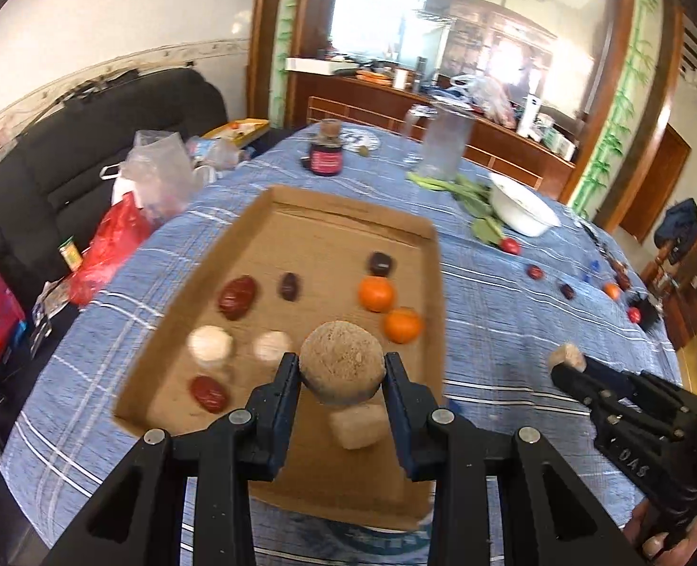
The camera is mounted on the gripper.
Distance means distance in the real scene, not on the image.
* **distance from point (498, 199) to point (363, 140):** 0.309 m
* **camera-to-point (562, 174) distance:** 0.804 m
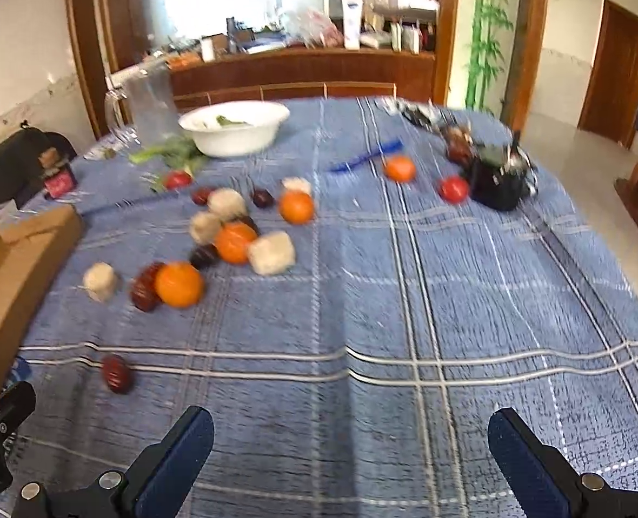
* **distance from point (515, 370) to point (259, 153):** 0.393 m
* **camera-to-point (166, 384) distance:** 0.191 m
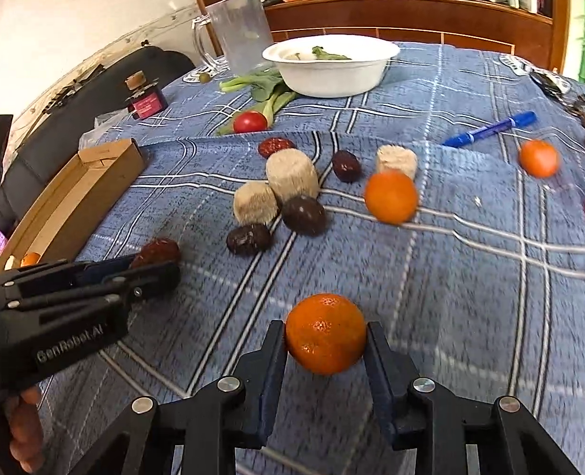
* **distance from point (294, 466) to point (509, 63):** 0.511 m
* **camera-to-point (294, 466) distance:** 0.096 m
